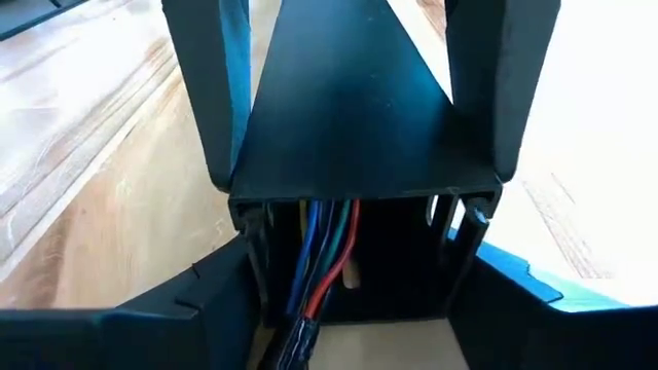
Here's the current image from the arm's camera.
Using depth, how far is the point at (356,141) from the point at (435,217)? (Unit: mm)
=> 31 millimeters
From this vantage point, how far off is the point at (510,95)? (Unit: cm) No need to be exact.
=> 7 centimeters
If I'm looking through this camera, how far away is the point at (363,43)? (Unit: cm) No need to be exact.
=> 12 centimeters
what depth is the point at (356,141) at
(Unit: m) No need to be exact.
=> 0.08 meters
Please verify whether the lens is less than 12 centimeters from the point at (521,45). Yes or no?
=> yes
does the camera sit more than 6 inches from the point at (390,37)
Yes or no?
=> no
